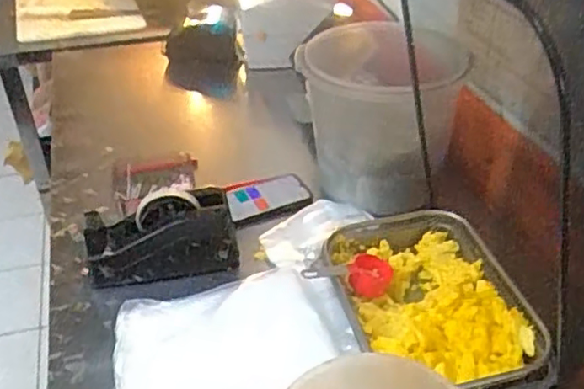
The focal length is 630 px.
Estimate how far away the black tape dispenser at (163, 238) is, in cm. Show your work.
Edges: (86, 251), (233, 226)
Actual size ~ 20.4 cm
Apparent size = sqrt((233 - 86)**2 + (251 - 226)**2) = 149 px
Depth = focal length * actual size / apparent size = 630 * 20.4 / 149 = 86.3 cm
